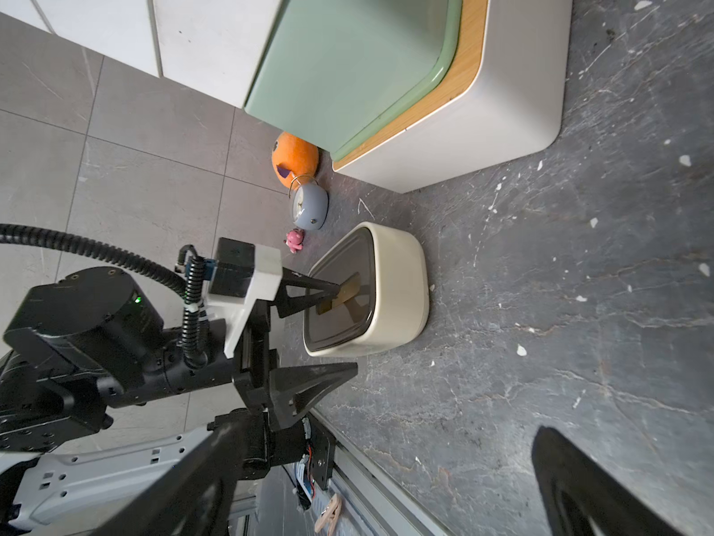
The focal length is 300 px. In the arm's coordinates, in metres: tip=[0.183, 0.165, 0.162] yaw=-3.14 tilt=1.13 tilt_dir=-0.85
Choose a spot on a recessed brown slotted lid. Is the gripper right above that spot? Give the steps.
Recessed brown slotted lid: at (359, 268)
Spot straight below the gripper: (602, 406)
Error right in the image ≈ -0.173 m
Error up in the image ≈ 0.108 m
Image right, in the arm's axes = (cos(yaw), sin(yaw)) = (cos(-3.14), sin(-3.14)) = (-1.000, -0.002)
Image up, in the arm's axes = (-sin(yaw), cos(yaw)) = (0.002, -1.000)
Move = error right × image right + error up × image up = -0.173 × (-1.000, -0.002) + 0.108 × (0.002, -1.000) = (0.173, -0.108) m
New position = tip + move = (0.183, 0.165) + (0.173, -0.108) = (0.356, 0.057) m
Distance to move = √(0.173² + (-0.108)²) = 0.204 m
Lined up (within 0.02 m)? 0.204 ≥ 0.02, so no
